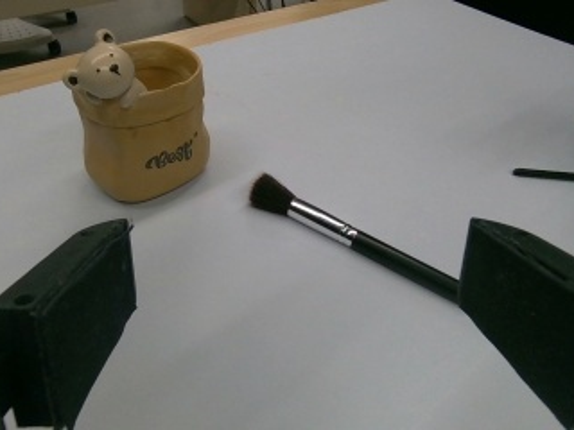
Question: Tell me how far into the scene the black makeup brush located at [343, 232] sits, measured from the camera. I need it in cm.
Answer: 23.9 cm, roughly.

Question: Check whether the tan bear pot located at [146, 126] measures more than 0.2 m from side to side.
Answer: No.

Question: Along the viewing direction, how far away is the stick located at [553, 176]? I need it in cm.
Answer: Estimated at 29.8 cm.

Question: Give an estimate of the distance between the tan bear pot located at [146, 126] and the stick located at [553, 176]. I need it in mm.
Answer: I get 302 mm.

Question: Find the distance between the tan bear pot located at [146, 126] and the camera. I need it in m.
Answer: Looks like 0.221 m.

